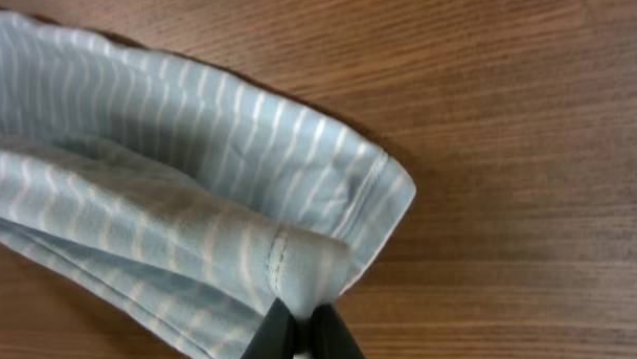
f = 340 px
point (x=504, y=189) z distance from camera:
0.14 m
depth reading for point (x=151, y=165):
0.18 m
point (x=536, y=187) distance from viewpoint:
0.14 m
point (x=17, y=330) camera range:
0.26 m
